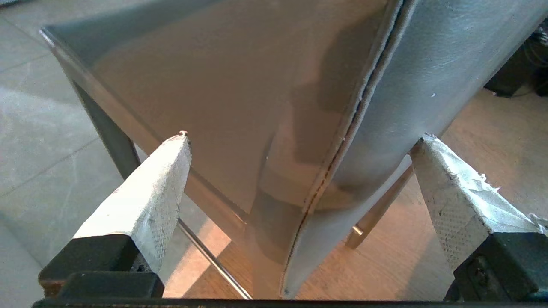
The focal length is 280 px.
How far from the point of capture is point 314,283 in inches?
28.60

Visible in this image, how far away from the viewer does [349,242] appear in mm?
792

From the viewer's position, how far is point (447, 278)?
77.1 centimetres

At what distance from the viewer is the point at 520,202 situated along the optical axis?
0.973 meters
